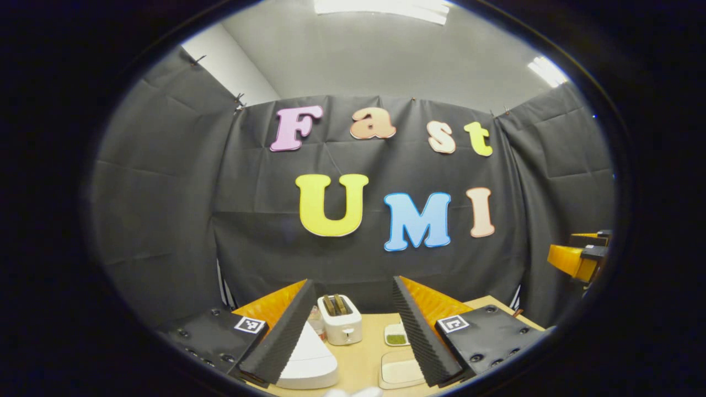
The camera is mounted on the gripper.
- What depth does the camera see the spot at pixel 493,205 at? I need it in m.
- ~0.785 meters.
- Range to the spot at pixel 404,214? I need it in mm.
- ~825 millimeters.
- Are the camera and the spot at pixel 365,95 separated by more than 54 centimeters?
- Yes.
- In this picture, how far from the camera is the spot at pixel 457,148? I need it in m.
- ~0.852 meters.
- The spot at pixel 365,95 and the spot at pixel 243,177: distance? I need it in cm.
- ~94.9 centimeters.
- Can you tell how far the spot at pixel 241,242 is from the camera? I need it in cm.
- ~79.3 centimeters.
